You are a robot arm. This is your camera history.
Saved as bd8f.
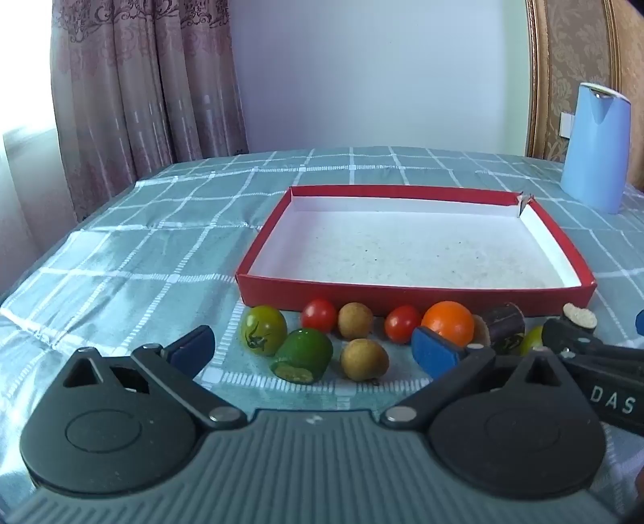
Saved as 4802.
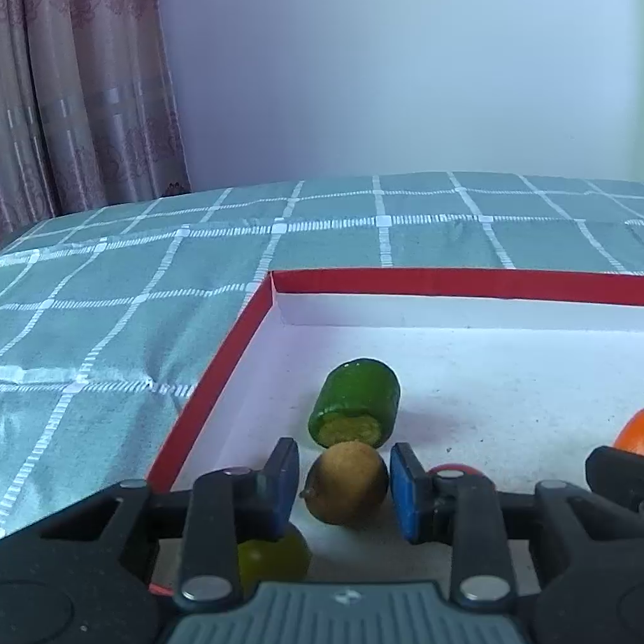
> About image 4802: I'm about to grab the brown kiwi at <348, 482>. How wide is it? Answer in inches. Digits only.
1.0
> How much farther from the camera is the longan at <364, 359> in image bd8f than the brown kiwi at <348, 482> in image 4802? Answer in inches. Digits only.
1.3
